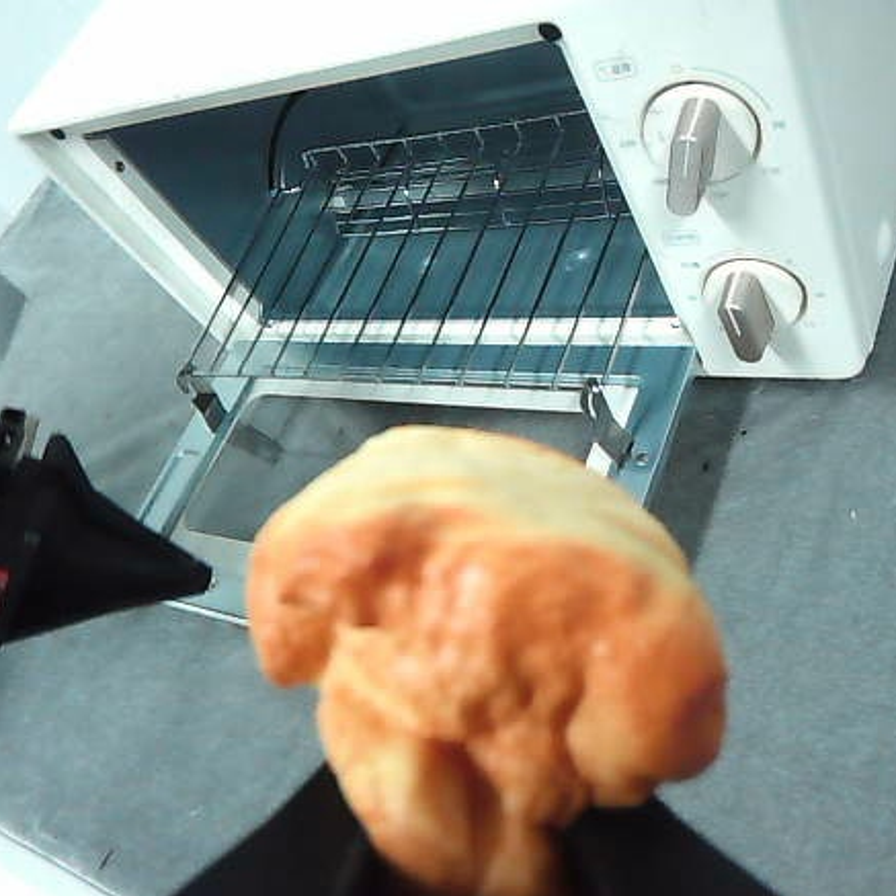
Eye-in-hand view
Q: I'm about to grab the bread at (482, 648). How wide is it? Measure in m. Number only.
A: 0.043
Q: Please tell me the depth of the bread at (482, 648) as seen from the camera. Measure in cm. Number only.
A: 7.8
